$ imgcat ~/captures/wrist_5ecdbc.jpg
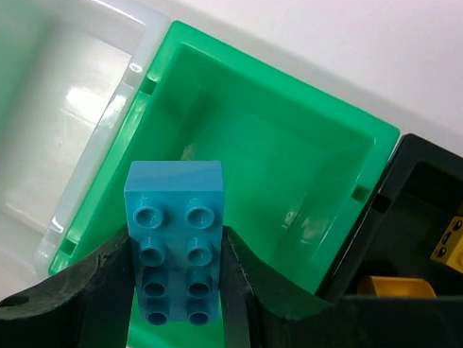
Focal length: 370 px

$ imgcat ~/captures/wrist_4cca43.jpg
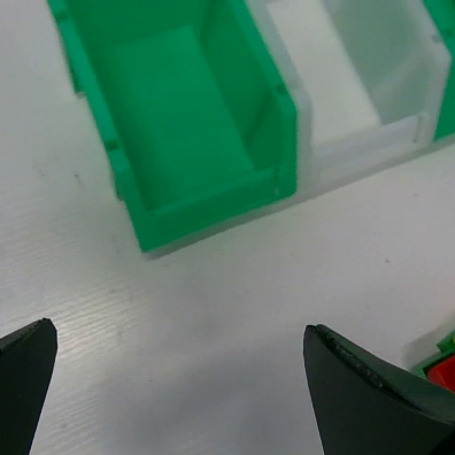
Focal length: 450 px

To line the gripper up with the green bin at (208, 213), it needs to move 12 mm right.
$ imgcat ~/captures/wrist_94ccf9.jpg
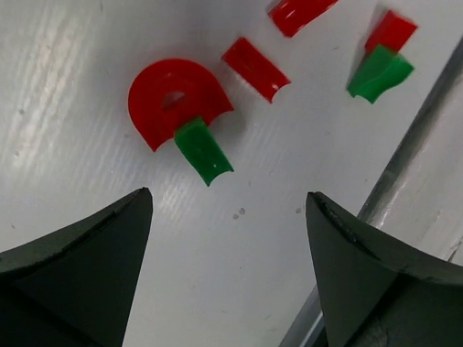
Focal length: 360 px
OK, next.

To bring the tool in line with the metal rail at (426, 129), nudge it right.
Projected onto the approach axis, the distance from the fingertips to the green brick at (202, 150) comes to 27 mm.
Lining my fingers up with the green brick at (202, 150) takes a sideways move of 13 mm left.
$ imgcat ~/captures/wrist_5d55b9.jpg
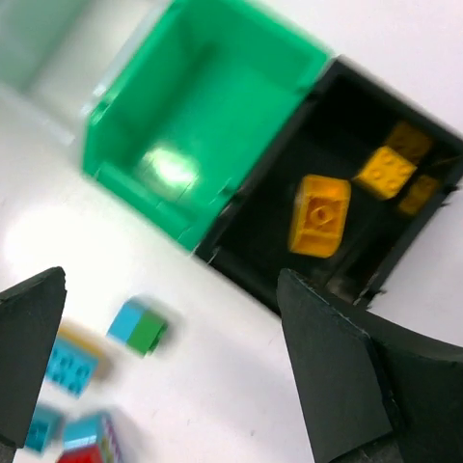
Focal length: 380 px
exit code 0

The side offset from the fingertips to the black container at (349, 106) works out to 133 mm right.
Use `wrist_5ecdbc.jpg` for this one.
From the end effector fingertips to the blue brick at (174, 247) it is 24 mm.
